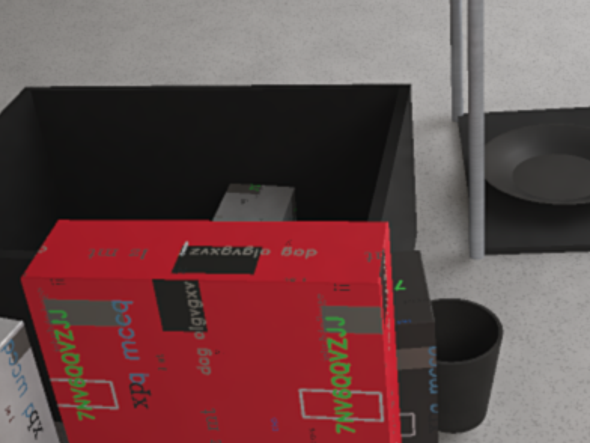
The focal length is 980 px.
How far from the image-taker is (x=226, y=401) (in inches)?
20.63

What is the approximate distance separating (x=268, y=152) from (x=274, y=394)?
0.498m

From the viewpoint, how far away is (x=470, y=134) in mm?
897

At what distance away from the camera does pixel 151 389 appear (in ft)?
1.732

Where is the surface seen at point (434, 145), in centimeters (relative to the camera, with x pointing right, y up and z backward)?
(16.5, 9.1, -116.8)

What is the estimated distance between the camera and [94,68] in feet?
4.816

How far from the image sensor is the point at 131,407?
53.8cm

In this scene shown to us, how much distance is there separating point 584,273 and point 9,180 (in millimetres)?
564

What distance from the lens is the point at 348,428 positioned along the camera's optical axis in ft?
1.708

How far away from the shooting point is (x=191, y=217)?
1.050m

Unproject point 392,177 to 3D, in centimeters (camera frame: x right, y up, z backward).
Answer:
(7.8, 3.6, -79.2)

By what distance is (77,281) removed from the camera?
0.494 meters

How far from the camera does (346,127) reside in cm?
95.3

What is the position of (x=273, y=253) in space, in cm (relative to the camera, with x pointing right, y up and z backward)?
(-1.1, -1.6, -49.5)
